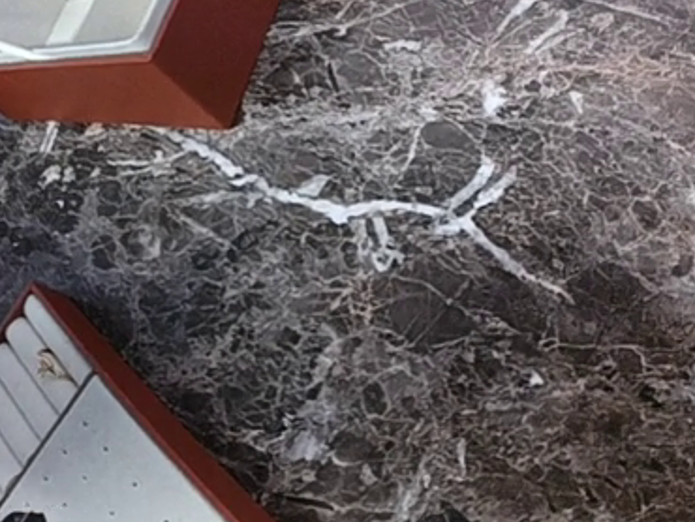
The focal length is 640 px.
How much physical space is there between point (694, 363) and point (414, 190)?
111mm

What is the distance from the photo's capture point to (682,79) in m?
0.199

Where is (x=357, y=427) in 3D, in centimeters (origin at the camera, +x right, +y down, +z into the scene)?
(0.4, 5.4, 20.6)

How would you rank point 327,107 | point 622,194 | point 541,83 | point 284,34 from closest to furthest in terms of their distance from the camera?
point 622,194 < point 541,83 < point 327,107 < point 284,34

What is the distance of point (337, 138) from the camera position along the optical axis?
0.246 meters

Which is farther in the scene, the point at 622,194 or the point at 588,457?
the point at 622,194

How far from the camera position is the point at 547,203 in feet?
0.676

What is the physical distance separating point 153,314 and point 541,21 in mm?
192

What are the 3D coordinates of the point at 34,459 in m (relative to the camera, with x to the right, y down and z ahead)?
(-0.120, 0.080, 0.224)

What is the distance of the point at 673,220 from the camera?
0.188 m

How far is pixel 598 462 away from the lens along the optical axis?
0.174 metres

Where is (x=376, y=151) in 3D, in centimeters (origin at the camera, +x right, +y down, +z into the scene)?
(1.1, -4.1, 23.8)

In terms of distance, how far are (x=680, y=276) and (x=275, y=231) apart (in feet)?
0.477

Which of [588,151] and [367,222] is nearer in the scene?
[588,151]

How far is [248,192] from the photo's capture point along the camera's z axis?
0.835 feet

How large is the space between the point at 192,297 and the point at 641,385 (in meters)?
0.166

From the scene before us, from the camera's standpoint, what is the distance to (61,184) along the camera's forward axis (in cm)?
30.3

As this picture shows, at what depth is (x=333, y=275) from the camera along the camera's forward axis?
0.228 m

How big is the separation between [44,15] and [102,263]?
18.3 cm

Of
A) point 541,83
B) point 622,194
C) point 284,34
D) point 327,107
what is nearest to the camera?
point 622,194

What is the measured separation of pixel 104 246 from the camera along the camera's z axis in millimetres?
276
